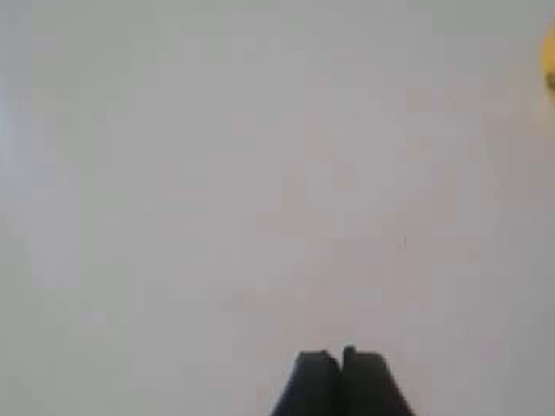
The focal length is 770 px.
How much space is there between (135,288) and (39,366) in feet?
0.17

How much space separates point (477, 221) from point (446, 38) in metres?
0.18

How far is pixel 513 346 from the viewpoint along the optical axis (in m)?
0.29

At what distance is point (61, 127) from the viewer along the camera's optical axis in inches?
18.48

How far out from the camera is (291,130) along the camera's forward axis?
42.8 centimetres

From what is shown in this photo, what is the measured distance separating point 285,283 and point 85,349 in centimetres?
8.6

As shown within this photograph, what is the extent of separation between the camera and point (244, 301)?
1.082 feet

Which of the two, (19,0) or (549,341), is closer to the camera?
(549,341)

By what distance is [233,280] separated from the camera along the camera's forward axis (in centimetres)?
34.1

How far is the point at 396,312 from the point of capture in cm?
31.1

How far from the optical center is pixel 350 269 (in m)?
0.34

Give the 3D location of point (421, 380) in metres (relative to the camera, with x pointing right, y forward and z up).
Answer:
(0.053, 0.284, -0.064)

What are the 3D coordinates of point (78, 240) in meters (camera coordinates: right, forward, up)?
(-0.096, 0.382, -0.015)

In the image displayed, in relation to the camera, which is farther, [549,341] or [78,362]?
[78,362]

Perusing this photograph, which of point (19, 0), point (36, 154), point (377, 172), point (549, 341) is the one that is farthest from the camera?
point (19, 0)

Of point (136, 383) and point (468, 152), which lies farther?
point (468, 152)

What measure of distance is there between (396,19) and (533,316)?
10.81 inches

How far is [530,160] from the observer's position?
1.230 ft

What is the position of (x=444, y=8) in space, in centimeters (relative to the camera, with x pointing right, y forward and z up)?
(11.3, 51.4, 13.5)

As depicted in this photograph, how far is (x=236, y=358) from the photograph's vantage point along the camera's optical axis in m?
0.31

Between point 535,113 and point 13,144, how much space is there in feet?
0.97

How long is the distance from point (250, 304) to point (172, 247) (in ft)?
0.19

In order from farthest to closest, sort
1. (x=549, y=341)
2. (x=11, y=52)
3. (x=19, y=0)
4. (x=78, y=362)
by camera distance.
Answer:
(x=19, y=0) > (x=11, y=52) > (x=78, y=362) > (x=549, y=341)
